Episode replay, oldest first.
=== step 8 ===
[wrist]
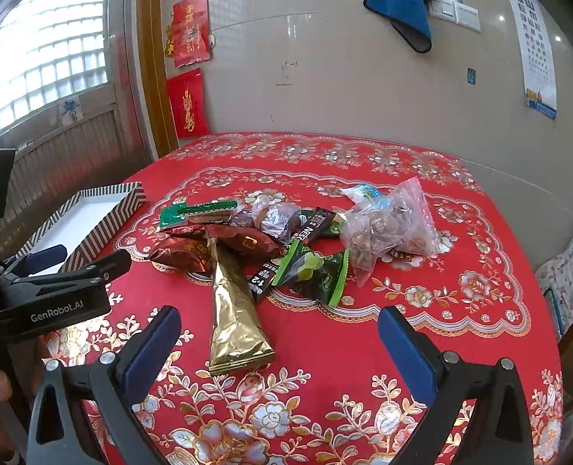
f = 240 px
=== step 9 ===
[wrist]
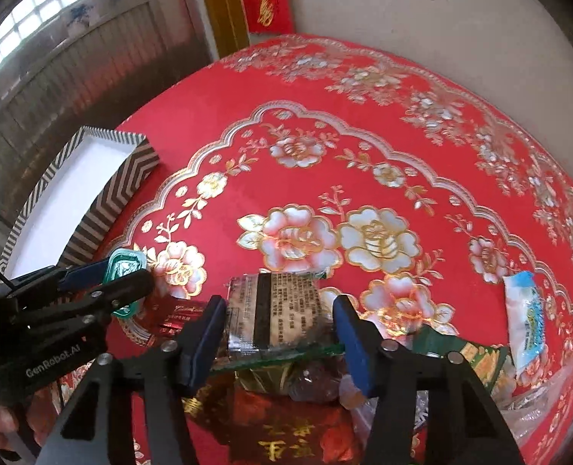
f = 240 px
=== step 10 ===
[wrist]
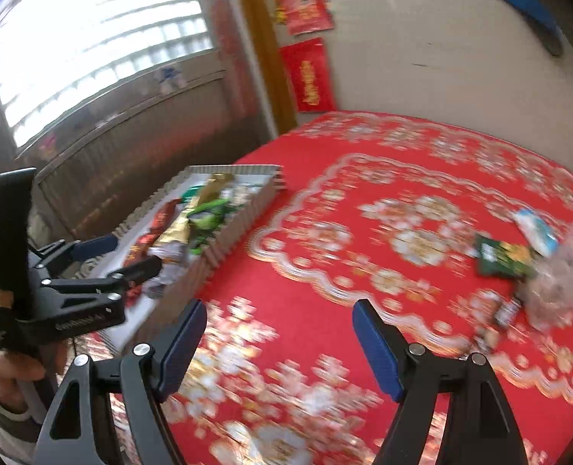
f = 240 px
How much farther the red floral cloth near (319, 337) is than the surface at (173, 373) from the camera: 11 centimeters.
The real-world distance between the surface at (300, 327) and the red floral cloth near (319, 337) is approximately 2 centimeters.
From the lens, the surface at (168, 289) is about 20 centimeters away.
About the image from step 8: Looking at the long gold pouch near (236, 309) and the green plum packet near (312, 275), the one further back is the green plum packet.
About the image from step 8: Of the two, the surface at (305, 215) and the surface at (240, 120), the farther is the surface at (240, 120).
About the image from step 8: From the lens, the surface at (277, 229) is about 24 centimeters away.
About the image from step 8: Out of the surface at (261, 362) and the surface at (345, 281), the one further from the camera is the surface at (345, 281).
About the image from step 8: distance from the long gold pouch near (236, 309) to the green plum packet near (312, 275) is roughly 7 centimeters
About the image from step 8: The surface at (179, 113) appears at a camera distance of 74 centimeters.
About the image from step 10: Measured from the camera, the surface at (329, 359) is 16 centimeters away.
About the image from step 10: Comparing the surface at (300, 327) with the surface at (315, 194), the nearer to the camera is the surface at (300, 327).
